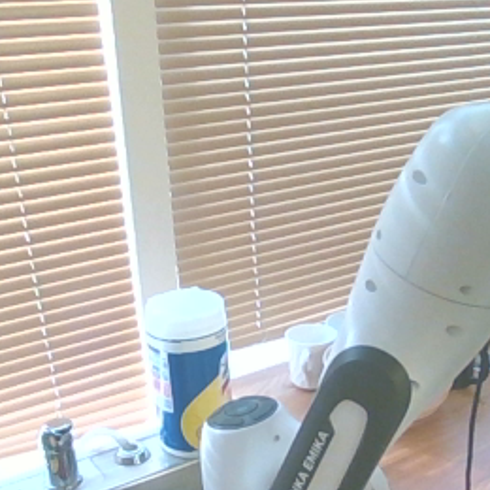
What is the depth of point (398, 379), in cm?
50.2
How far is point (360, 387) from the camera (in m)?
0.508
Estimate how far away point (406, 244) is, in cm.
49.5
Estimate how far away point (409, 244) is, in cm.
49.3
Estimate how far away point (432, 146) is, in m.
0.481
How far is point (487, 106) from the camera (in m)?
0.472
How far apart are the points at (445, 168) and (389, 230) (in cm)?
5.9
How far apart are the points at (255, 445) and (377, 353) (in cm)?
19.6
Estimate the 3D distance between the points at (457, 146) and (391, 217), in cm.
6.7
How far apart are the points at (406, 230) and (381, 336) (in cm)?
7.3
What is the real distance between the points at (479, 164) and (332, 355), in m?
0.162
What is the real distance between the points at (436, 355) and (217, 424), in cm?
23.8
